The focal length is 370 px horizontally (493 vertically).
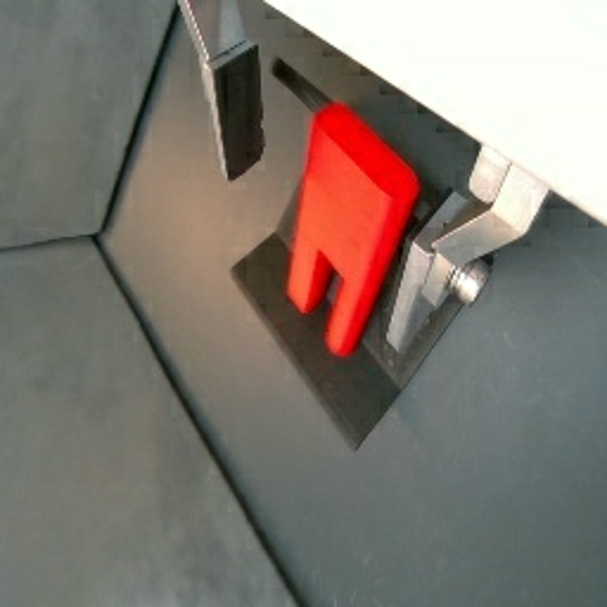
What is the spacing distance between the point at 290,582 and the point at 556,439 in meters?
0.202

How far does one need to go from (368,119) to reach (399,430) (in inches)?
5.88

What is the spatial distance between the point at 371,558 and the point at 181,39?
34.0 cm

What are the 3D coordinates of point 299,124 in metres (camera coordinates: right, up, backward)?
(0.002, 0.094, -0.259)

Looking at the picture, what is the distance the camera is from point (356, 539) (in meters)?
0.256

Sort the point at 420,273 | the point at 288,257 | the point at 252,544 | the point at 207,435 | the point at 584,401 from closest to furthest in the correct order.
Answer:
the point at 420,273 < the point at 584,401 < the point at 288,257 < the point at 252,544 < the point at 207,435

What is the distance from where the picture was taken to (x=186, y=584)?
0.277 metres

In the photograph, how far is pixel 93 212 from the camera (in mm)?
370

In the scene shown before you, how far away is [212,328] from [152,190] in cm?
11.6

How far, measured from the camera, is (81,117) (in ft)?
1.093

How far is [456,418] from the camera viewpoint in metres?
0.217

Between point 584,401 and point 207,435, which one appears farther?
point 207,435

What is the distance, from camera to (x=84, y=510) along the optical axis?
0.294 metres

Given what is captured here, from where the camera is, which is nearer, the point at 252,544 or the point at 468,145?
the point at 468,145

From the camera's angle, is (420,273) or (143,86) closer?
(420,273)

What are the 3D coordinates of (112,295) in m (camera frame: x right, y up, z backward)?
(-0.182, 0.006, -0.365)

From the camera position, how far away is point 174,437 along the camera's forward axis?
0.315 meters

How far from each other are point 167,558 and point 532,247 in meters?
0.294

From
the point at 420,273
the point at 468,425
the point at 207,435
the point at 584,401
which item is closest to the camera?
the point at 420,273

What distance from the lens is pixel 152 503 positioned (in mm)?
296

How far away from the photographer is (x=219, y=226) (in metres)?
0.303

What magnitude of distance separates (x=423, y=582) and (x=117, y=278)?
33.7cm

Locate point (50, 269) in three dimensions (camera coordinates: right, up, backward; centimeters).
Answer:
(-25.1, 2.6, -37.5)
